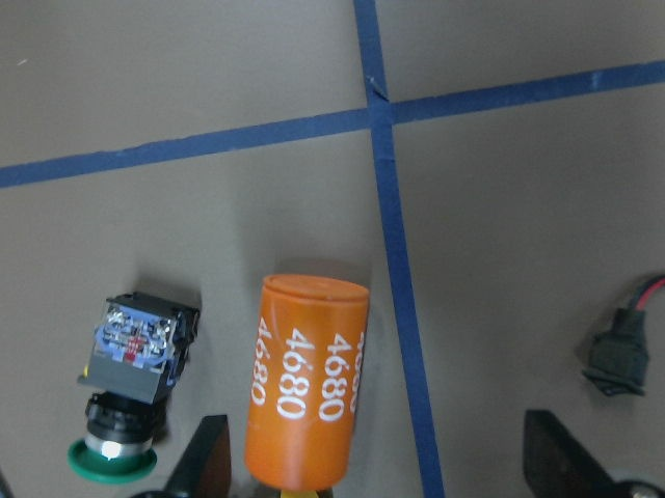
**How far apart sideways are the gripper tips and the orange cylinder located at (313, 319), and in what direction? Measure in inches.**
left: 0.8 inches

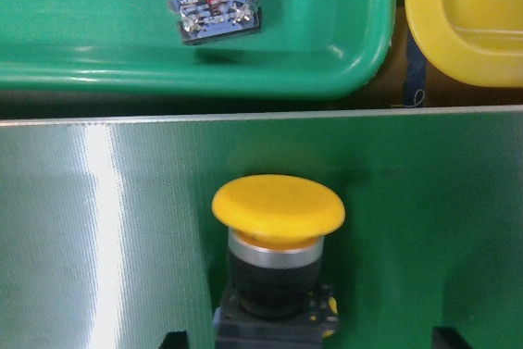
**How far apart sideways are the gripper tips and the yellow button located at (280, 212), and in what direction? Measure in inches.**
left: 0.4 inches

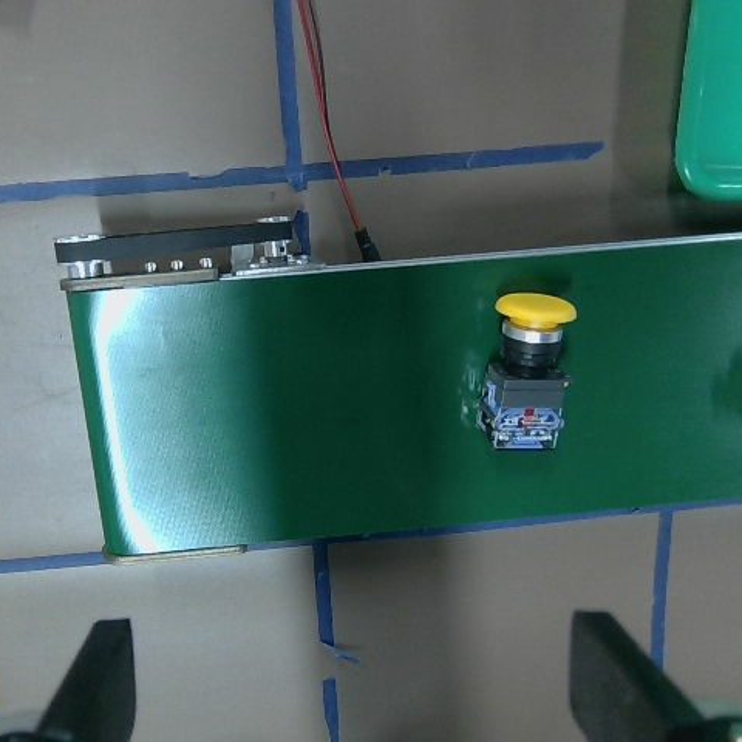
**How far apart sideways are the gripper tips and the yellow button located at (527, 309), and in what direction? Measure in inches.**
right: 4.2 inches

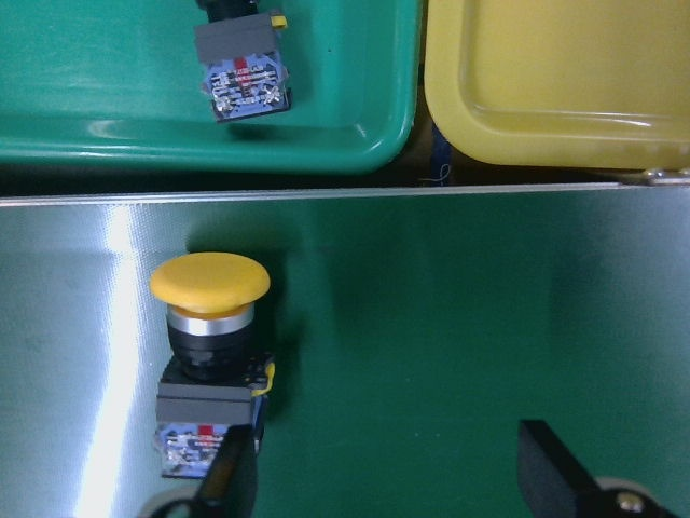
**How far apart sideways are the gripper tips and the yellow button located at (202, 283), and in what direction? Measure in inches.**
left: 2.4 inches

